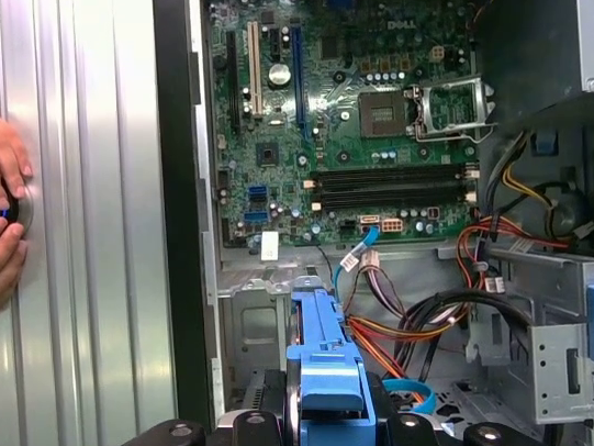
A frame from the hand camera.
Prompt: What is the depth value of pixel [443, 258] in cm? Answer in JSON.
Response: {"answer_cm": 41.1}

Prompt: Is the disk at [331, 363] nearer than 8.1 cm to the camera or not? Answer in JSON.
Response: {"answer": false}

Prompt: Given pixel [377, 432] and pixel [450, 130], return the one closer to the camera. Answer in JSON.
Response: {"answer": "pixel [377, 432]"}

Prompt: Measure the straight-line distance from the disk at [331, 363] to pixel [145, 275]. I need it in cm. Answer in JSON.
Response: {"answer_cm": 33.5}

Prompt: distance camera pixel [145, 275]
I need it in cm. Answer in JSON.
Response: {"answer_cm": 42.6}

